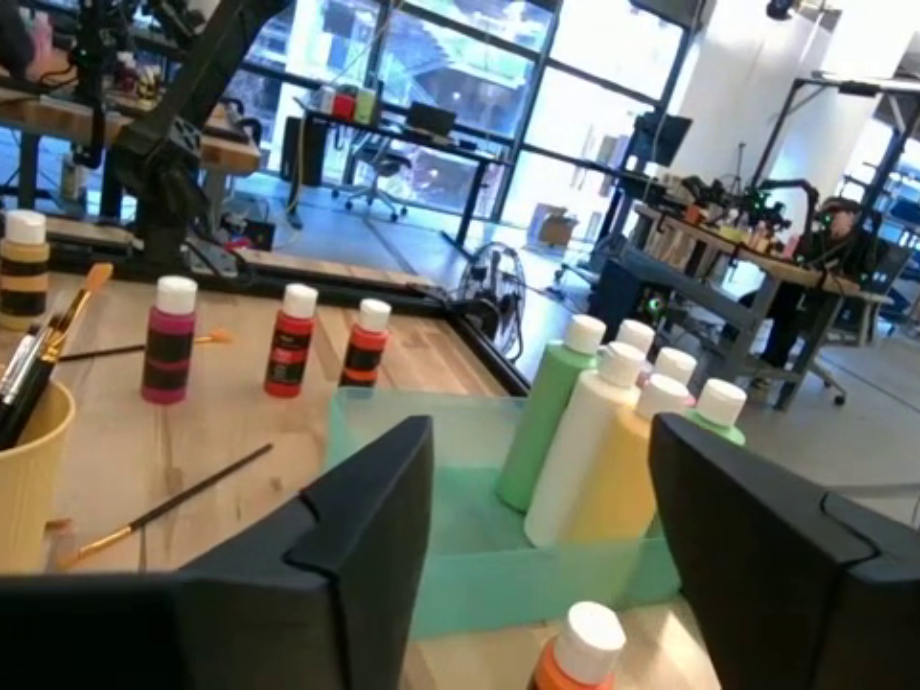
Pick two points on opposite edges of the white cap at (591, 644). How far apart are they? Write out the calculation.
Physical size ≈ 2.5 cm
Opposite edges: (562, 631), (618, 656)
Size in pixels = √((618 - 562)² + (656 - 631)²) = 61 px
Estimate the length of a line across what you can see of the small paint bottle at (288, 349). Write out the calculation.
Physical size ≈ 10.0 cm
Opposite edges: (280, 394), (302, 285)
Size in pixels = √((302 - 280)² + (394 - 285)²) = 111 px
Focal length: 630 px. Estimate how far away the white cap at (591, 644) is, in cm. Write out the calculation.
Depth = focal length × physical size / size in pixels = 630 × 2.5 / 61 = 25.8 cm
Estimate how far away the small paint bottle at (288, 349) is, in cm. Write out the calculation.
Depth = focal length × physical size / size in pixels = 630 × 10.0 / 111 = 56.8 cm
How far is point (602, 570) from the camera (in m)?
0.393
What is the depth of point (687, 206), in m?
3.545
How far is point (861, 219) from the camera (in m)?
3.306
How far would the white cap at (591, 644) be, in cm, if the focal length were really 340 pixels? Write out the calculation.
Depth = focal length × physical size / size in pixels = 340 × 2.5 / 61 = 13.9 cm
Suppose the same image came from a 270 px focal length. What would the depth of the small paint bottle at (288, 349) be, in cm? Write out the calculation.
Depth = focal length × physical size / size in pixels = 270 × 10.0 / 111 = 24.3 cm
